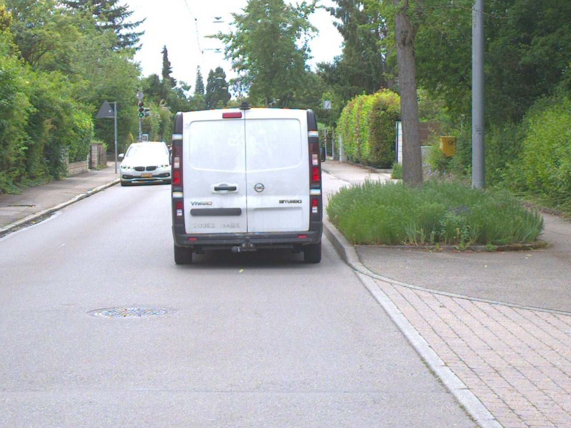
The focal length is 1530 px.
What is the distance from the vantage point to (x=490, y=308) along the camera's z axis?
1480 cm

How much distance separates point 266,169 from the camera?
17.9 metres

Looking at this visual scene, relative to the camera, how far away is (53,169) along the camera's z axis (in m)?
48.9

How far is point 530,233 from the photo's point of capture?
66.0 ft

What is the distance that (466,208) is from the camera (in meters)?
21.2

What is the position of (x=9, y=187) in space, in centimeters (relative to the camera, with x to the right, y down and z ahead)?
(-720, -68, 3983)

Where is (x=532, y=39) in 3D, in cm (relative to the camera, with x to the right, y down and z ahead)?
(613, -432, 3813)

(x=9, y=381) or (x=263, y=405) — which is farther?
(x=9, y=381)

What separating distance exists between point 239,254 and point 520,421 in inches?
366

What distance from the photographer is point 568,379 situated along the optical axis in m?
10.6

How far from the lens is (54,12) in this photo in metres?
72.9

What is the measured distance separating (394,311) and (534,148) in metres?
21.9

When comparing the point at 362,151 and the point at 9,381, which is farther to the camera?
the point at 362,151

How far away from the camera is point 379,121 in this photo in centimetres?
6418

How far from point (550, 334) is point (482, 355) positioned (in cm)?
169

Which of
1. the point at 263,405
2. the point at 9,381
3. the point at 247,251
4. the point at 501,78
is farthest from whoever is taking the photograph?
the point at 501,78

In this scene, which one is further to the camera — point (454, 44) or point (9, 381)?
point (454, 44)

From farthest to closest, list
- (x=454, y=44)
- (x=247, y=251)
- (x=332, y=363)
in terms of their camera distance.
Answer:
(x=454, y=44)
(x=247, y=251)
(x=332, y=363)

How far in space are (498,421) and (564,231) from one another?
16419mm

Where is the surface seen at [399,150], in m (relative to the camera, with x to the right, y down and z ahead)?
(4.57, -2.52, 61.49)

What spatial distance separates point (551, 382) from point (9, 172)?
29922 millimetres

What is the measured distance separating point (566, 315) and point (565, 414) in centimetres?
532

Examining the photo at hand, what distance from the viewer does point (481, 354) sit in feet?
38.0
